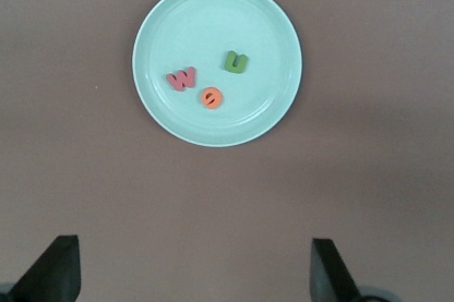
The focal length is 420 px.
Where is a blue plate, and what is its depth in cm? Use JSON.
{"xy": [207, 19], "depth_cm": 50.2}
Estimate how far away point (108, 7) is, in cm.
50.7
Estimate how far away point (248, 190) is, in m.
0.558
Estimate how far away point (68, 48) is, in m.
0.519
